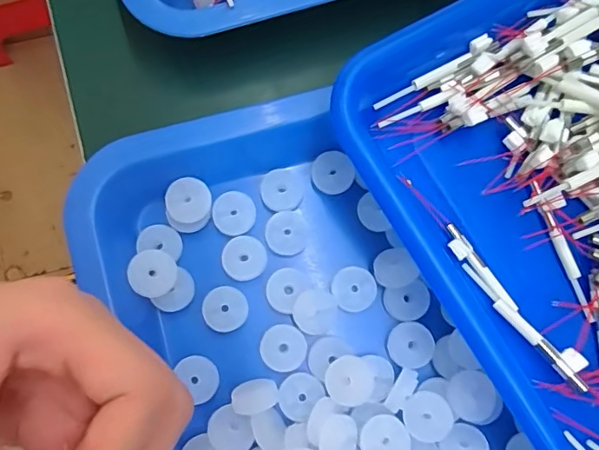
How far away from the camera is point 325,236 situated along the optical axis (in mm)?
251

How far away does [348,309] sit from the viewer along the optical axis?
239 mm

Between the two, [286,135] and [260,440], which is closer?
[260,440]

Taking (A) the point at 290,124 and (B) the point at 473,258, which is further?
(A) the point at 290,124

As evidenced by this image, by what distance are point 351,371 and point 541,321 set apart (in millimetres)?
82

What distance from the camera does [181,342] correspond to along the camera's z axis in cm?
23.6

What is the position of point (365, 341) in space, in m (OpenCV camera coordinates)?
(0.031, 0.055, 0.238)

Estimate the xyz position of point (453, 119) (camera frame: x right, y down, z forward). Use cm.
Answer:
(6.6, -4.5, 22.0)

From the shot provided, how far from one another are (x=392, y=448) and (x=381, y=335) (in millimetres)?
49

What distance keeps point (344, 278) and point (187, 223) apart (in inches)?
3.13

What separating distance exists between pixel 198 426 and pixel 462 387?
0.118 meters

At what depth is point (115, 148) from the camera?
0.735 ft

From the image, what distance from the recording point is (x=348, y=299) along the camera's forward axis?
9.35 inches

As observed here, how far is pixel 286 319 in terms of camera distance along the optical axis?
9.36 inches

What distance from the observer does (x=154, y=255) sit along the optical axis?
0.229 meters

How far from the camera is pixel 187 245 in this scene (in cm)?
24.7

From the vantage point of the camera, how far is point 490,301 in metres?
0.210

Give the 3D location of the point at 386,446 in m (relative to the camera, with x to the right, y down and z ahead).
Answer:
(0.038, 0.096, 0.218)

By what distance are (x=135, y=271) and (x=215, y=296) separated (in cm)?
3.8

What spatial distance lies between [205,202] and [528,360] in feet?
0.507
